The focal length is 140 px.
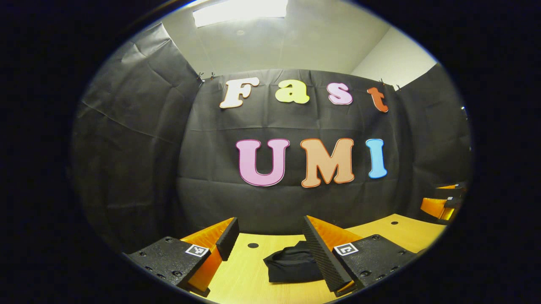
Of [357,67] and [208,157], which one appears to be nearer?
[208,157]

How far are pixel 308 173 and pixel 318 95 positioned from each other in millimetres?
593

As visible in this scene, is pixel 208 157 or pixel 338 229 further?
pixel 208 157

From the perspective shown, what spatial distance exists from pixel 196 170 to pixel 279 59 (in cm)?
222.7

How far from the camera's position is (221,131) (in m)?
0.807

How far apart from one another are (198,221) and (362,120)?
1291mm

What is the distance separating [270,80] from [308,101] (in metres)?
0.372

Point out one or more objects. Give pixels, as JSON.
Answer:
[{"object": "garment", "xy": [291, 264]}]

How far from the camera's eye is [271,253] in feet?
1.383

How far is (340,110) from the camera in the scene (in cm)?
73.9

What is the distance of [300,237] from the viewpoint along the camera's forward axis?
0.573 metres

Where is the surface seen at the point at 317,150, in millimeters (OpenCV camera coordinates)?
(254, -16, 691)

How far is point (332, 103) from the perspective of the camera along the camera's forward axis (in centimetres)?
75.9

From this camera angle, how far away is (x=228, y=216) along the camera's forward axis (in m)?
0.660

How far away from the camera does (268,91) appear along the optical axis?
0.855 m

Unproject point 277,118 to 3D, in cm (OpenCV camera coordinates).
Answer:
(4.2, -24.5, 78.5)

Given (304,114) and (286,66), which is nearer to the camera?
(304,114)

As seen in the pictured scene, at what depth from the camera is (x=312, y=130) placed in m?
0.732
